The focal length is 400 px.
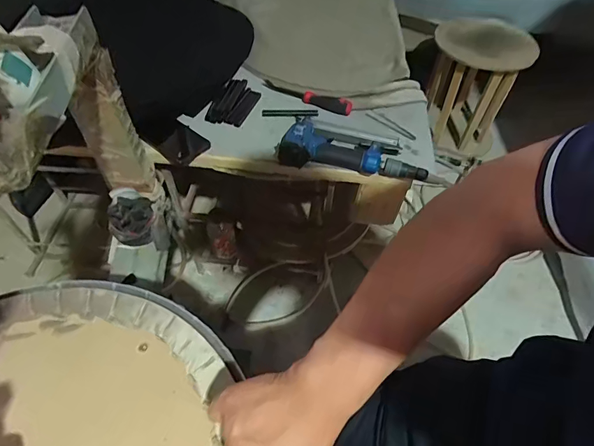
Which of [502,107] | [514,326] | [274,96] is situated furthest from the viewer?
[502,107]

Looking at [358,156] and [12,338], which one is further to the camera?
[358,156]

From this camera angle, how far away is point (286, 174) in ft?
2.399

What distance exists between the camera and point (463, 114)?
1.526 m

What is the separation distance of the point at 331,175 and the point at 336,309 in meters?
0.456

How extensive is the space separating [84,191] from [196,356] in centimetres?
104.8

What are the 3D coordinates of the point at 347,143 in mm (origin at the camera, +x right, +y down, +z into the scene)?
(94, -148, 742)

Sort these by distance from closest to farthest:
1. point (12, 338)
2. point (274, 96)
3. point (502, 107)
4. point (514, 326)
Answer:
point (12, 338), point (274, 96), point (514, 326), point (502, 107)

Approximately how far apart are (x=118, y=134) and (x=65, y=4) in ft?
2.945

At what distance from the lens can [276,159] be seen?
28.34 inches

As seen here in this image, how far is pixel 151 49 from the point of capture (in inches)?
49.39

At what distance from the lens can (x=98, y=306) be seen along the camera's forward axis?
480 mm

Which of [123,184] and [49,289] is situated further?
[123,184]

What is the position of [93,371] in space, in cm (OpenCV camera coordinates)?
(-22.6, 16.6, 44.4)

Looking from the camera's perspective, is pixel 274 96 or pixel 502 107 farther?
pixel 502 107

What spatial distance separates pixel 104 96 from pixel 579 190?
0.545m

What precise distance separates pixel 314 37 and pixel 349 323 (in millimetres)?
849

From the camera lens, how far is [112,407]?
0.423m

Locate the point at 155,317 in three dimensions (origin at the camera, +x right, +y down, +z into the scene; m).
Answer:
(-0.169, 0.112, 0.475)

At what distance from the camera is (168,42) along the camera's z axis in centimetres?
122.2

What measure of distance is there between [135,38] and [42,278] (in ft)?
2.552

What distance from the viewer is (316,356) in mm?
335

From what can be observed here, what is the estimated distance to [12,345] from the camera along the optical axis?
17.72 inches
